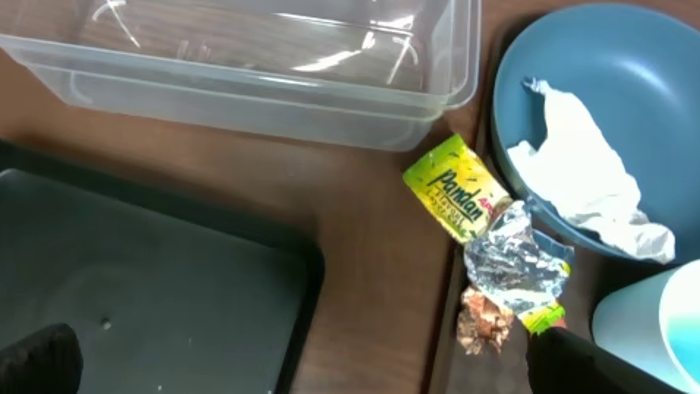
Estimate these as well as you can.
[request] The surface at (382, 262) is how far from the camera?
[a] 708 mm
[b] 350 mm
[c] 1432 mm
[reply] [b] 350 mm
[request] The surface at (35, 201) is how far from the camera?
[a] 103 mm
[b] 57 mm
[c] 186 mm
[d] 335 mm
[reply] [d] 335 mm
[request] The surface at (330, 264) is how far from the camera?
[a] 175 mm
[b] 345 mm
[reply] [b] 345 mm
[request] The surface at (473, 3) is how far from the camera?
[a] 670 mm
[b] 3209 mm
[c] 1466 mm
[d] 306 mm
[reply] [d] 306 mm
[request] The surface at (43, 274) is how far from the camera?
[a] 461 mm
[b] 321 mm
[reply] [b] 321 mm
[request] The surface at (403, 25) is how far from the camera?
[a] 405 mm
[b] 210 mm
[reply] [a] 405 mm
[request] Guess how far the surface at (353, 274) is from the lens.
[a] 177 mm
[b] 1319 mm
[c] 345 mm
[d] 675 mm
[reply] [c] 345 mm
